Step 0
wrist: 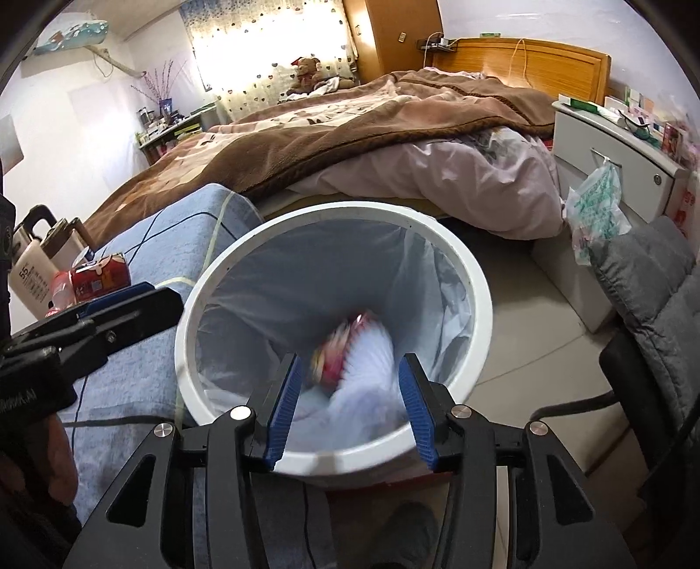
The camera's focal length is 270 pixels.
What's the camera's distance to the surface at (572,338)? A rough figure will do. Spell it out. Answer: fifty-nine centimetres
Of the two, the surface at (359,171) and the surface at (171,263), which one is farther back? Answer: the surface at (359,171)
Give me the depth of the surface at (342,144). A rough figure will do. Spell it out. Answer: fifty-two centimetres
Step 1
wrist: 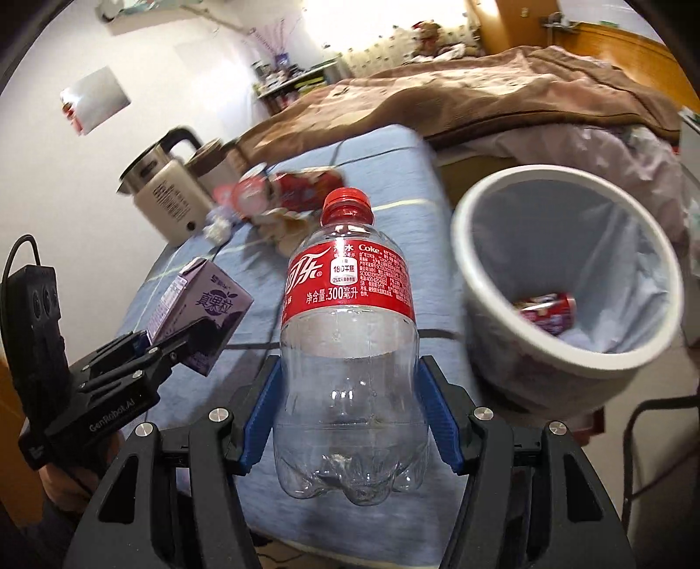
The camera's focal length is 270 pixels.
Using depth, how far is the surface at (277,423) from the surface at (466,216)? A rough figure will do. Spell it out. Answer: twenty-two centimetres
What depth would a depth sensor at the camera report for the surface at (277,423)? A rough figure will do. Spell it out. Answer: ten centimetres
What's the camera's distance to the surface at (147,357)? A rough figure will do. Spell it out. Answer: twelve centimetres
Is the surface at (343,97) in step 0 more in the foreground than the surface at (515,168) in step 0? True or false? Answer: false
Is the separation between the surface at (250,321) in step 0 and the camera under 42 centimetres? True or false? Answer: true
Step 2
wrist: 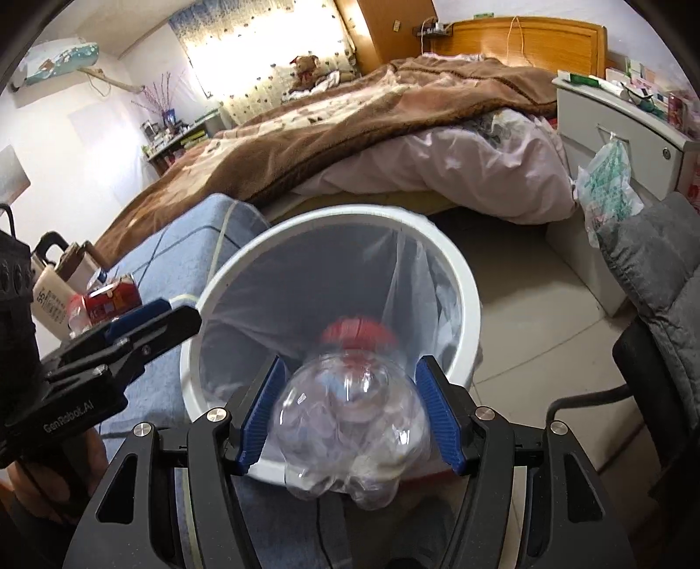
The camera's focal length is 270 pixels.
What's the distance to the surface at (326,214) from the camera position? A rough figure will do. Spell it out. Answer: twenty-seven centimetres
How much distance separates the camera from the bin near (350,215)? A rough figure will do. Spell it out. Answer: twenty-six centimetres
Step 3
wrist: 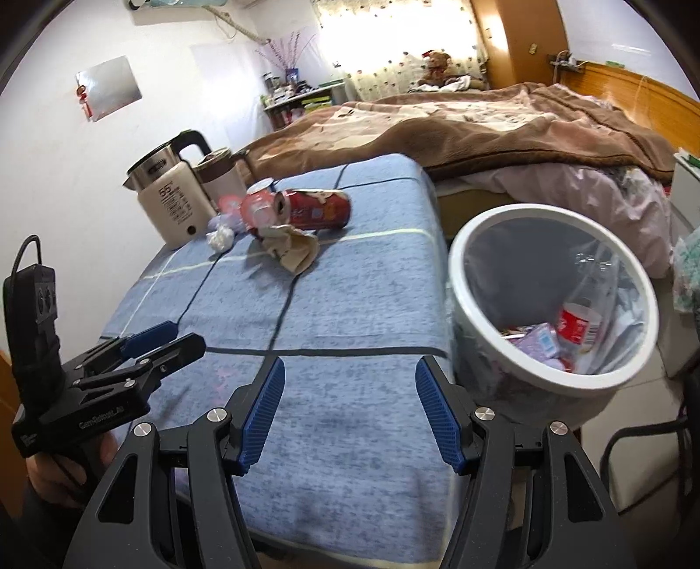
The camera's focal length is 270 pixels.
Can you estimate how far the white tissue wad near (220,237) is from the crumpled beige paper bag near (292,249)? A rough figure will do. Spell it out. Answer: sixteen centimetres
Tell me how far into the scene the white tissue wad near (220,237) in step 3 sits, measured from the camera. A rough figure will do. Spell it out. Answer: thirty-eight centimetres
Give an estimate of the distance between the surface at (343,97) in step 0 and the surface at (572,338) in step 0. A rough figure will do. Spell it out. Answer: one hundred seventy-eight centimetres
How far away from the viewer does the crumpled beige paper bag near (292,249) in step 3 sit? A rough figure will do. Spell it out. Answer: thirty centimetres
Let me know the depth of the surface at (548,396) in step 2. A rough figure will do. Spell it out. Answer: forty-eight centimetres
